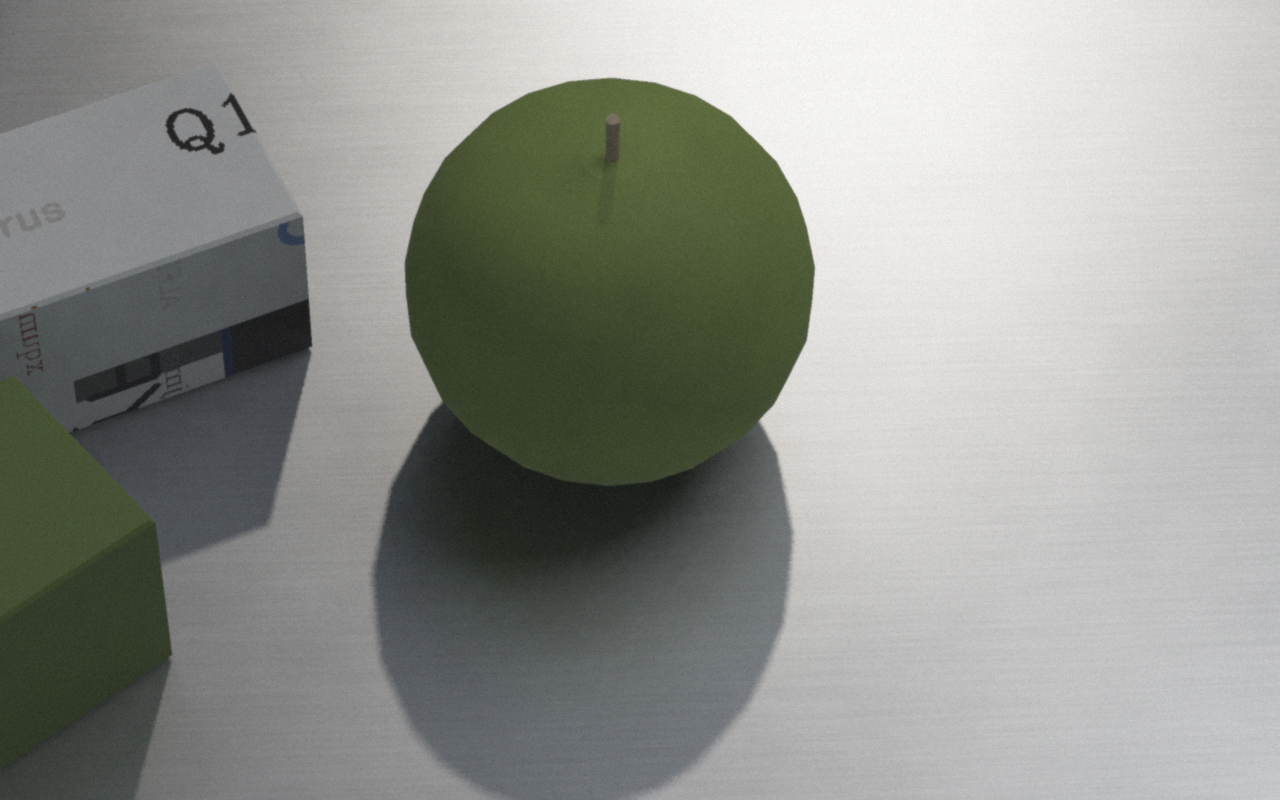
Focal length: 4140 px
Comparing point [698, 39] and point [697, 176], the more distant object is point [698, 39].
distance from point [422, 349] to point [1131, 626] is roughly 5.5 inches
The range from the camera to point [1131, 626] is 30.0 inches.
In the real scene, point [320, 750] and point [697, 176] are separated by 4.8 inches, point to point.
Along the camera's viewing axis, point [422, 349] is 29.8 inches out.
The distance separating point [995, 398] and point [698, 39] is roughly 4.3 inches.
Along the camera's viewing axis, point [995, 398] is 31.3 inches out.
From the lens, point [396, 39] is about 33.4 inches away.
